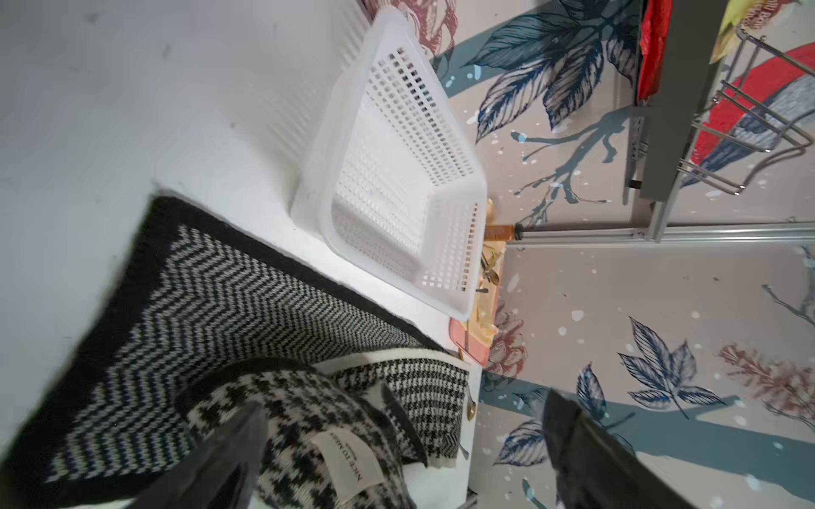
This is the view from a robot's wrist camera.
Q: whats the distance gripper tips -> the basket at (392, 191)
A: approx. 39.6 centimeters
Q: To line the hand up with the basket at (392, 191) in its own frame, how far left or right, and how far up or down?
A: left 2.2 centimeters, down 4.4 centimeters
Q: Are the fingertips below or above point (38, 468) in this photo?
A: above
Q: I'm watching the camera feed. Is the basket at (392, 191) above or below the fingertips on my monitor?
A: above
